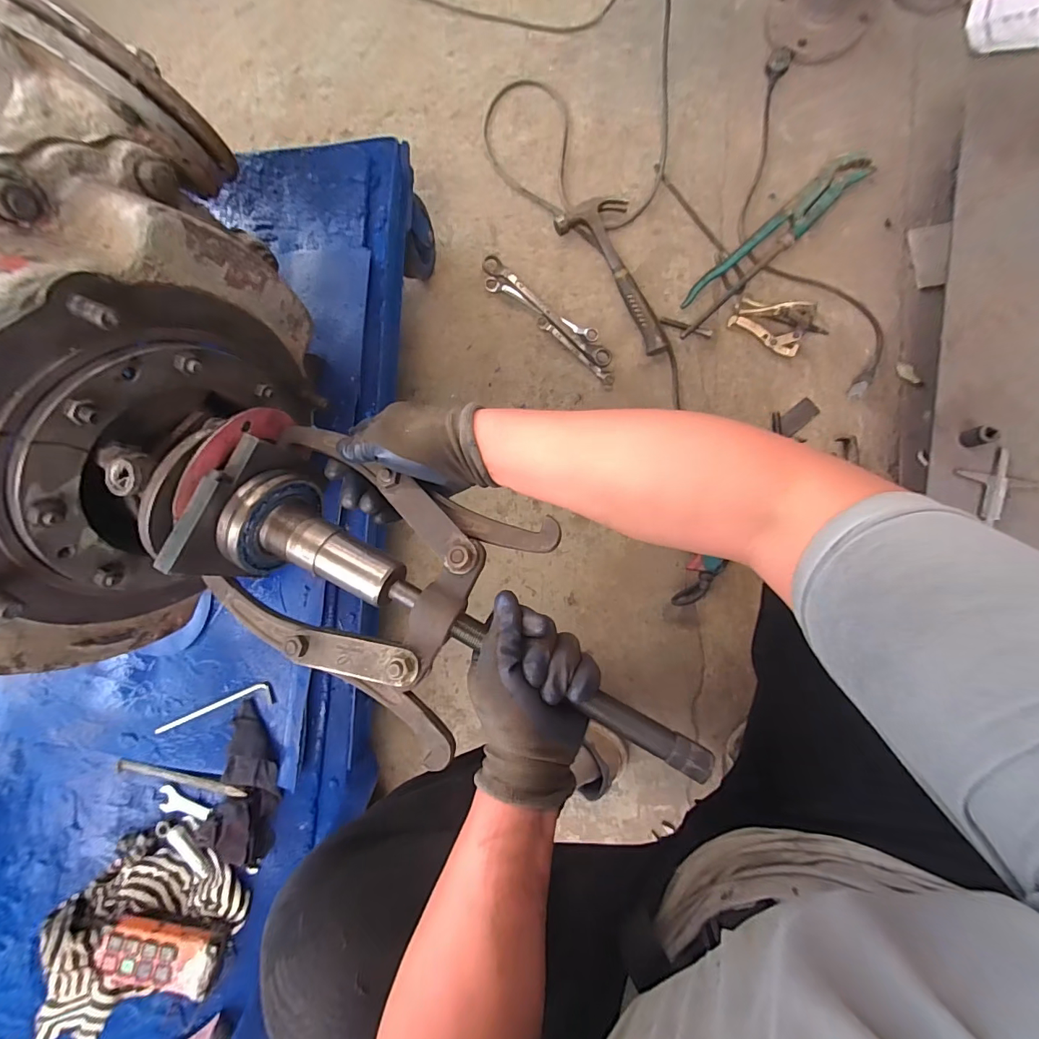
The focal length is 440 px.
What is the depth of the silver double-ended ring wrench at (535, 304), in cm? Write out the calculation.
Edge pixels: (486, 278), (598, 335)
Real size across the view: about 24.3 cm
Size in pixels = sqrt((598 - 486)^2 + (335 - 278)^2) = 126 px
Depth = focal length * real size / size in pixels = 440 * 24.3 / 126 = 84.9 cm
